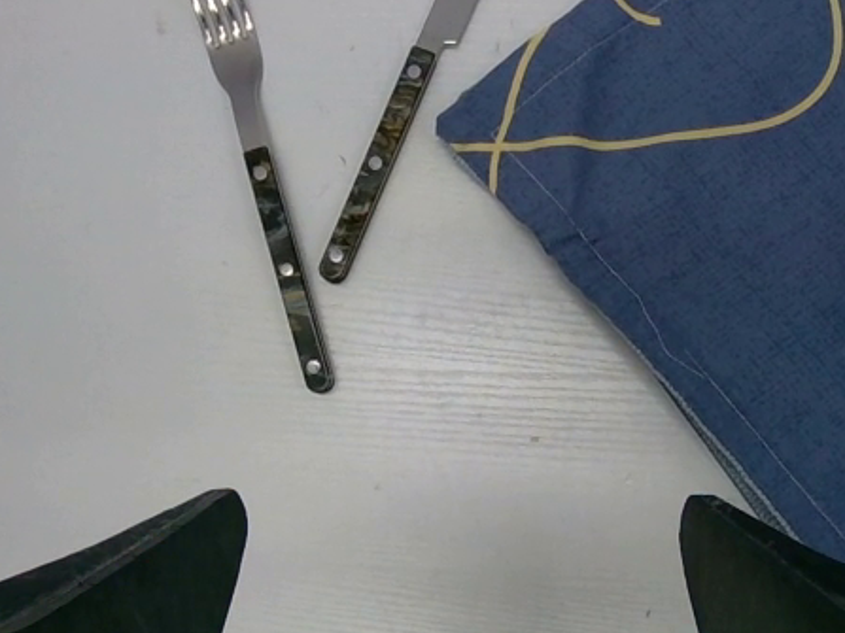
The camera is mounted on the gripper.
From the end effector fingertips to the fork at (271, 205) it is 0.24 metres.
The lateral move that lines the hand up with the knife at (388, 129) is 0.04 metres left.
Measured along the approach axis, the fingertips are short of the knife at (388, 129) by 0.24 metres.
